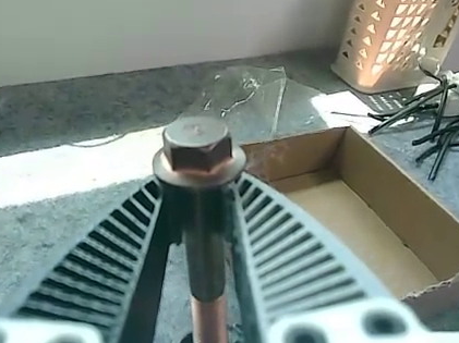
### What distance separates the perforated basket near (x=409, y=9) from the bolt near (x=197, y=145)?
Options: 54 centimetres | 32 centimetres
54 centimetres

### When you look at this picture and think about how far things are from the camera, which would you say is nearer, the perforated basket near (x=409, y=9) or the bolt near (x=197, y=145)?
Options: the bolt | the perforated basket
the bolt

